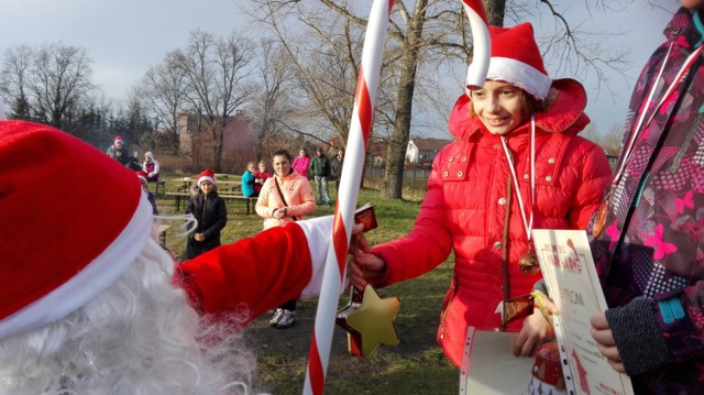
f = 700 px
1. 20 centimeters wide hole, the girl in red jacket at pixel column 498, row 191 pass or not
Format: JSON
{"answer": false}
2. The red santa hat at pixel column 517, row 61 — how wide is it in reality? (Unit: centimetres) Format: JSON
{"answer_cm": 23}
3. Could you tell me the width of the gold star ornament at pixel column 369, row 321? (Unit: centimetres) Format: JSON
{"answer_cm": 16}
